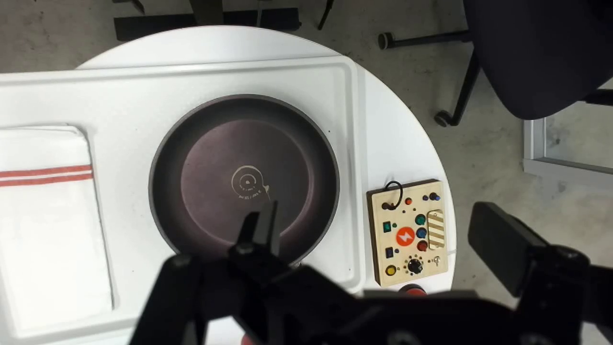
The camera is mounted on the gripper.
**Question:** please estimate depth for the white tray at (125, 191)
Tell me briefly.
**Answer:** Seen from the camera, the white tray at (125, 191) lies at a depth of 59.4 centimeters.

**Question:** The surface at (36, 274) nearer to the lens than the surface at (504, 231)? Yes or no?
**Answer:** no

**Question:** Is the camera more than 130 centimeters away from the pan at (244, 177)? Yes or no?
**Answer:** no

